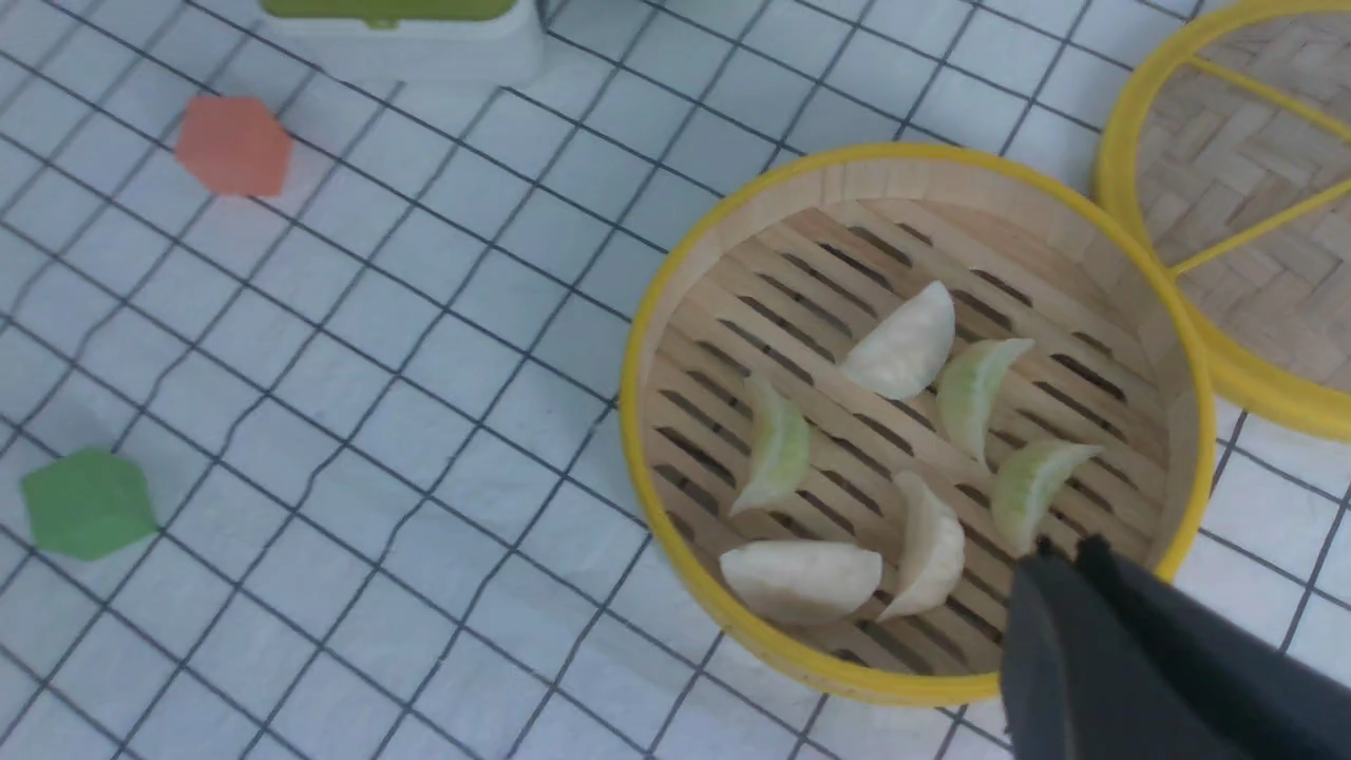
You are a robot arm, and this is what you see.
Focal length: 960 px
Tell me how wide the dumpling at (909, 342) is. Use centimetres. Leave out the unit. 3.2
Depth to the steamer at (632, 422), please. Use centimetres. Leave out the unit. 36.9
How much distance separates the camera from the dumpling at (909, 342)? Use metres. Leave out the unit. 0.405
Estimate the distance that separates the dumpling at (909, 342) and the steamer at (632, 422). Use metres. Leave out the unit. 0.125
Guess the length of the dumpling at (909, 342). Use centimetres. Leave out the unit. 5.0
